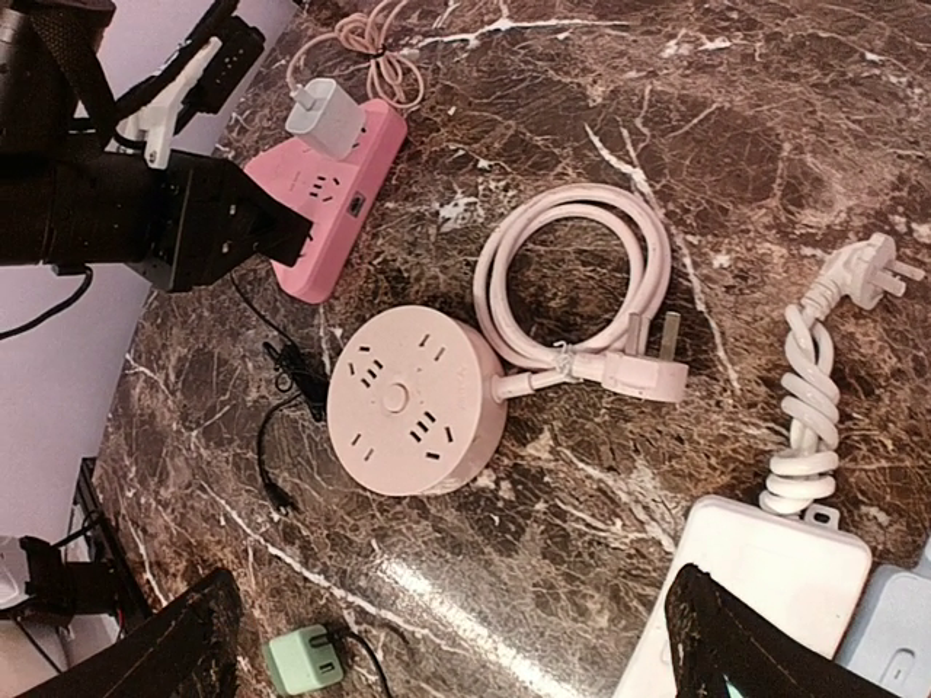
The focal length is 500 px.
Prompt: Under the rule 'ignore the white power strip seen at 800,573 unless it is the farther of it and the white plug seen at 328,119 from the lens', is the white power strip seen at 800,573 ignored?
Response: yes

Prompt: Rotate the picture 90 degrees anticlockwise: which edge, top or bottom, is the white power strip seen at 800,573 now closer to?
Response: top

Prompt: Gust hitting the white power strip seen at 800,573 on its centre-facing side: would it move right or left in the photo?
Response: right

